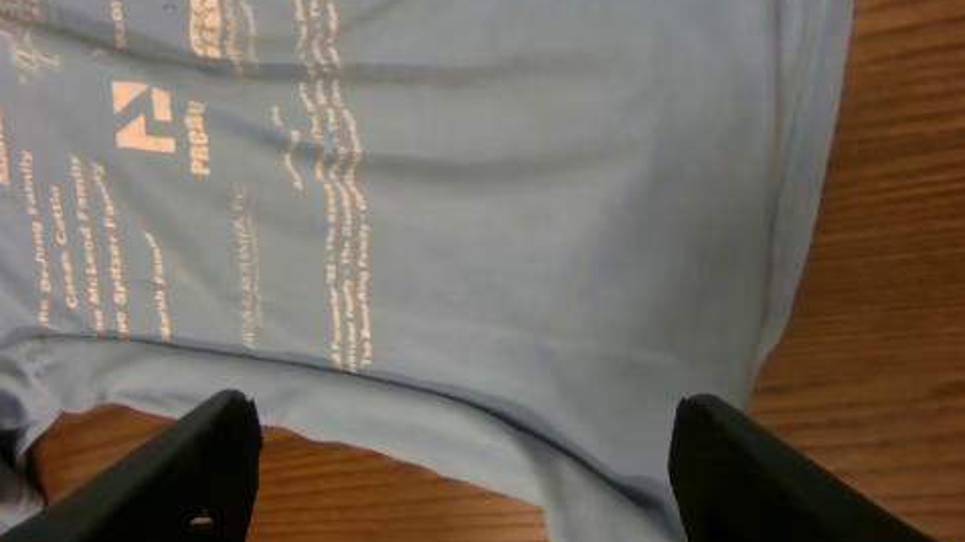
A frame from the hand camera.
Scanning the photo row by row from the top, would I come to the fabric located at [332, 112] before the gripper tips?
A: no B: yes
B
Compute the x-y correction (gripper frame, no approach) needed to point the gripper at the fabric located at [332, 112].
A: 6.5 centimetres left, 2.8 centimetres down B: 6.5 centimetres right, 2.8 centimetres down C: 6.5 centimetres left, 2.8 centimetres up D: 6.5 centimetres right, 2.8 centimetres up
A
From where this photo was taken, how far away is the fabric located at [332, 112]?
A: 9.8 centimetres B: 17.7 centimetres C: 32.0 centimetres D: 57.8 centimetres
C
